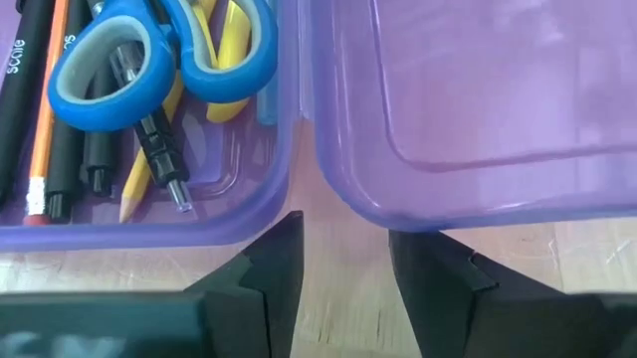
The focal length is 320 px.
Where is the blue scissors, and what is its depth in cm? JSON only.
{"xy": [124, 24], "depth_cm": 11.3}
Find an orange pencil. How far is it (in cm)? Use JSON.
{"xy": [36, 219], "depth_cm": 11.6}
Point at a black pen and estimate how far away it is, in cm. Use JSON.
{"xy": [27, 60], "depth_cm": 13.2}
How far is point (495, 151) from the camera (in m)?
0.13
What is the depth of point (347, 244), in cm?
11.2
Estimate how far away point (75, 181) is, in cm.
12.3
